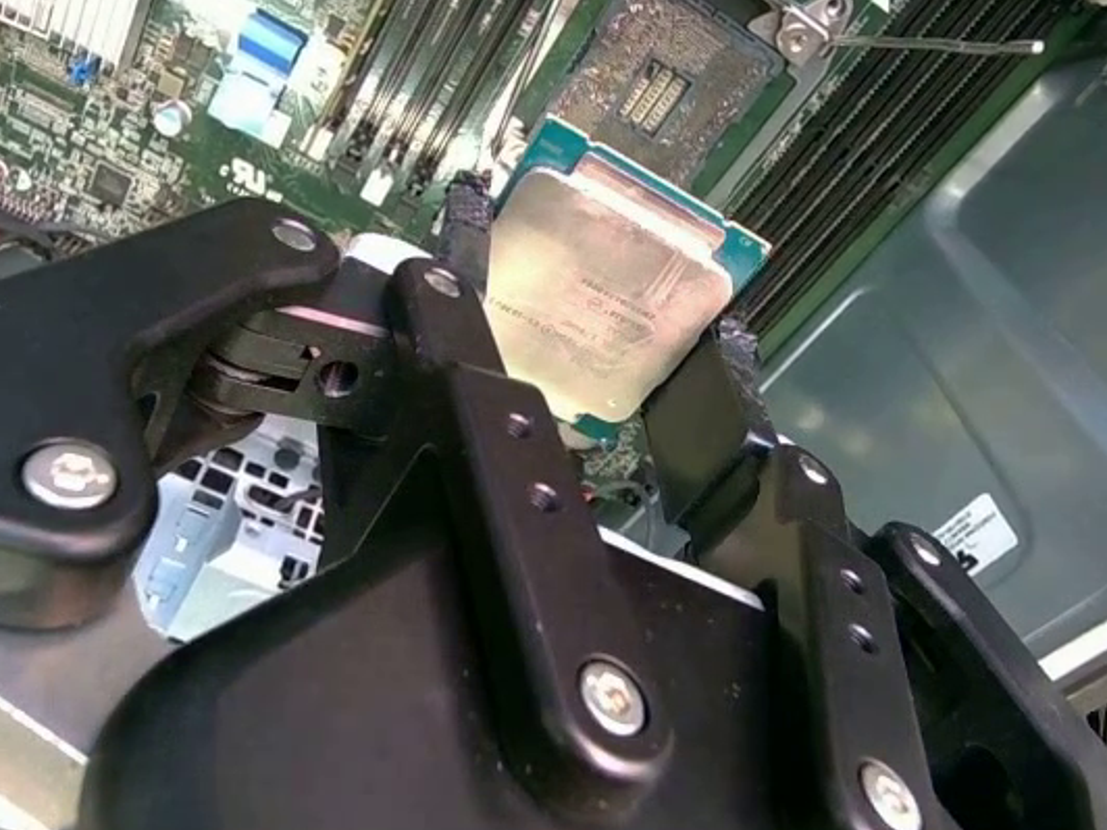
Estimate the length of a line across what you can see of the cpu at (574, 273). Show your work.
Actual size ≈ 4.2 cm
Edges: (492, 223), (692, 347)
Size in the image = √((692 − 492)² + (347 − 223)²) = 235 px
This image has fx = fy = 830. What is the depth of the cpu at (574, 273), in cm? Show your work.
Depth = focal length × actual size / size in the image = 830 × 4.2 / 235 = 14.8 cm
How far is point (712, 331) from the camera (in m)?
0.147
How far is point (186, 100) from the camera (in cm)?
24.7
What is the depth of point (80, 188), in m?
0.264
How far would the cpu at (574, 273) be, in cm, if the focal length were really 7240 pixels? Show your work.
Depth = focal length × actual size / size in the image = 7240 × 4.2 / 235 = 129.4 cm
